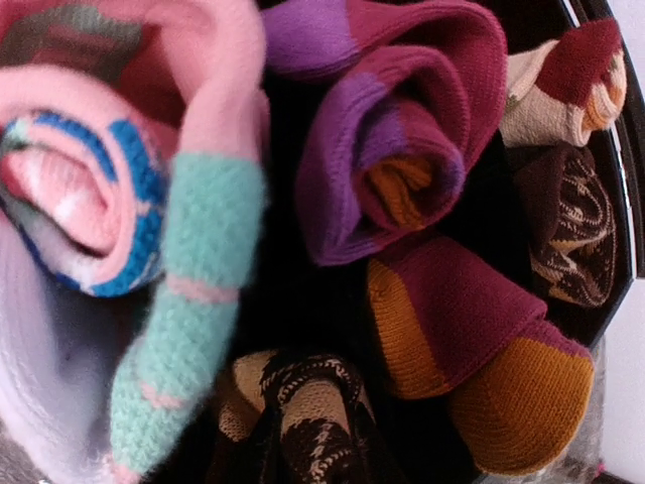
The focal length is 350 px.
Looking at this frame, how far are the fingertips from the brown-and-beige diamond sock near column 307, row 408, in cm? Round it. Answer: ~3 centimetres.
